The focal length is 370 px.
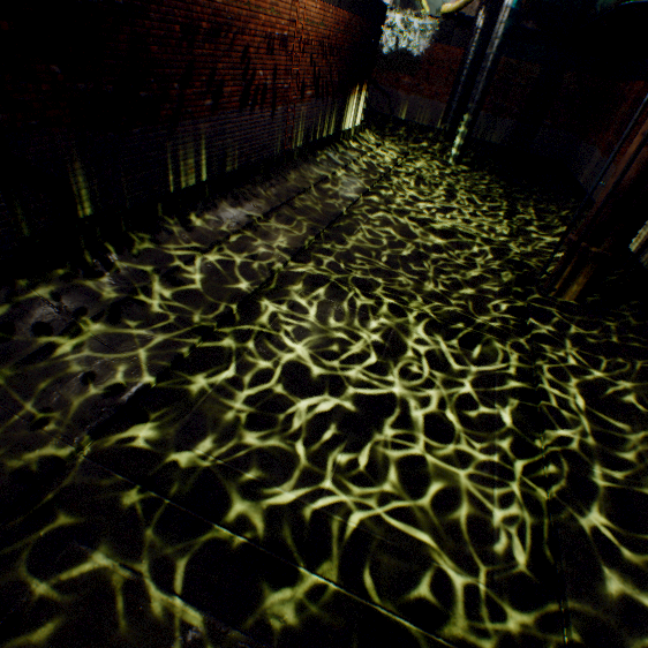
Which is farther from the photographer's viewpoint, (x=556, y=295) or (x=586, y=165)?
(x=586, y=165)

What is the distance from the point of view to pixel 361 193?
12.0 metres

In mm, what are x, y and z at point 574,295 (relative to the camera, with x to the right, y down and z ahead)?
(5544, -620, 8069)

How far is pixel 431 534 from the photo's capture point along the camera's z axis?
3.94 m

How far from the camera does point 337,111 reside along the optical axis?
549 inches

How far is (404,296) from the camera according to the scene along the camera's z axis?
751 centimetres

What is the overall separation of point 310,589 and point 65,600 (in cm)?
203

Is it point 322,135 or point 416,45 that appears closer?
point 322,135

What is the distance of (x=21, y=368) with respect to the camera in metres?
4.24

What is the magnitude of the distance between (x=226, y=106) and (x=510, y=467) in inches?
333

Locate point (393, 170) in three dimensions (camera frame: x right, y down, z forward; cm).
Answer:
(292, -641, 1543)

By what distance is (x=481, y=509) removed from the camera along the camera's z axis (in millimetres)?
4229

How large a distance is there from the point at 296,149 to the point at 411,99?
1235 centimetres

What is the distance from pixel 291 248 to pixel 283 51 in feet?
16.9

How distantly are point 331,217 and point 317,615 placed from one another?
8.65 metres

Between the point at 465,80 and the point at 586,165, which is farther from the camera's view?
the point at 465,80

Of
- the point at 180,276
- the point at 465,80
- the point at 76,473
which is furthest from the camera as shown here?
the point at 465,80

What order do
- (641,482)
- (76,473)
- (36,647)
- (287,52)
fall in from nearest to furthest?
(36,647) → (76,473) → (641,482) → (287,52)

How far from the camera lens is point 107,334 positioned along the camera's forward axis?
16.4 feet

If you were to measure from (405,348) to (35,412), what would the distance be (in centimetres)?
517

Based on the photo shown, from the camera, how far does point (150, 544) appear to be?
10.9 feet

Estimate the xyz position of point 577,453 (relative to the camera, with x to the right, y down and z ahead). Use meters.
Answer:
(3.37, 1.73, 4.83)

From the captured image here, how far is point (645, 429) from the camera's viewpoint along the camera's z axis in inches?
198
